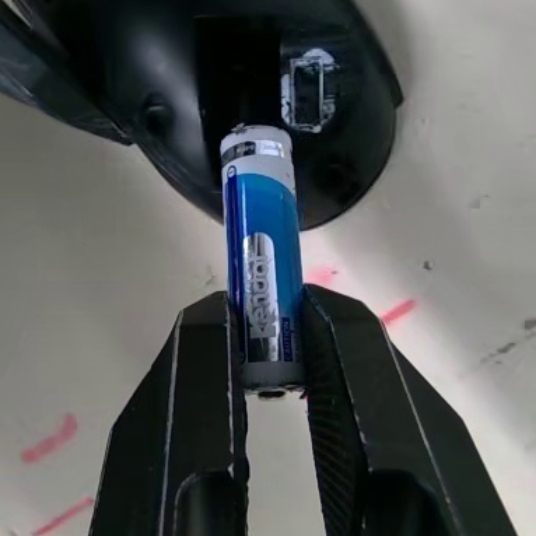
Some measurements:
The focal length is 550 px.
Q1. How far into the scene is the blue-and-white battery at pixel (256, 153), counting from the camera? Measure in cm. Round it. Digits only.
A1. 10

